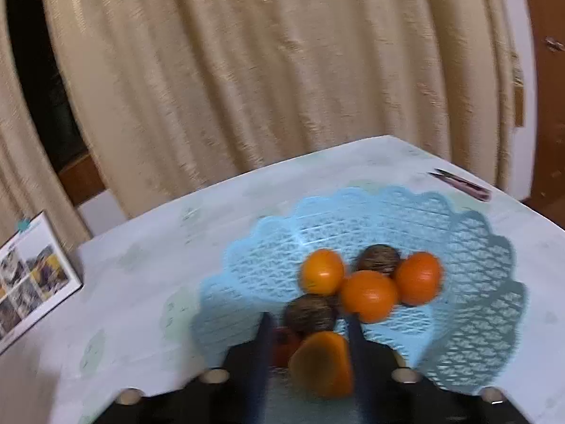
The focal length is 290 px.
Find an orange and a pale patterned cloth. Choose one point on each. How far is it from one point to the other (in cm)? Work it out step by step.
Orange: at (370, 294), depth ≈ 18.6 cm
Pale patterned cloth: at (209, 60), depth ≈ 47.2 cm
Offset across the image ≈ 47.0 cm
Depth offset = 47.2 − 18.6 = 28.6 cm
Total distance = √(offset across the image² + depth offset²) = √(47.0² + 28.6²) = 55.0 cm
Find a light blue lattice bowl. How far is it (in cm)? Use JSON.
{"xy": [459, 339], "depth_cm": 16.2}
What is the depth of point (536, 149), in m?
1.036
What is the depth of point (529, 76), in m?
0.807
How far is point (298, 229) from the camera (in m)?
0.263
